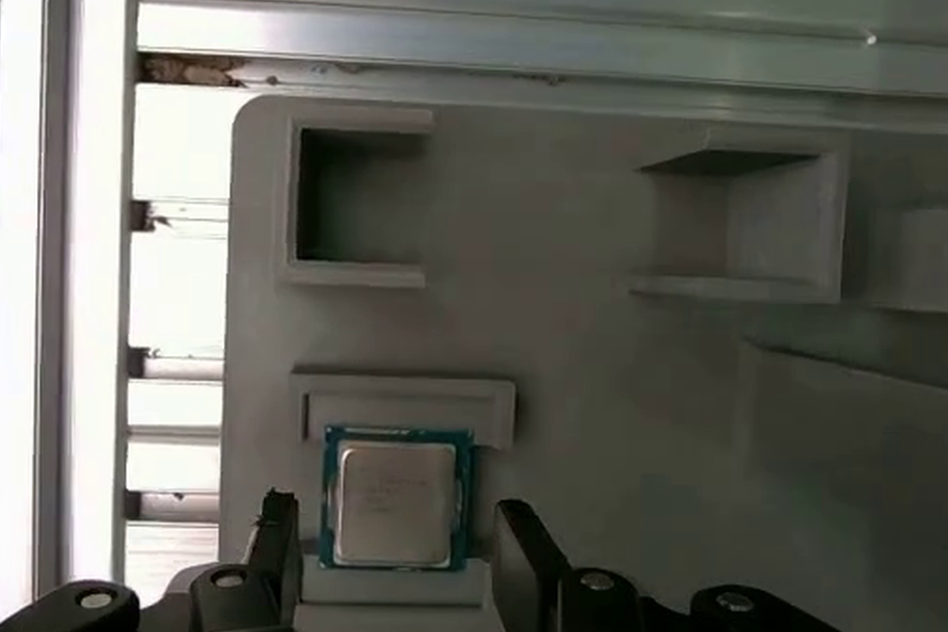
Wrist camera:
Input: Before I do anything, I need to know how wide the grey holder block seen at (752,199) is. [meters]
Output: 0.046 m.
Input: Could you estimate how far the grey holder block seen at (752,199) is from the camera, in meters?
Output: 0.191 m.
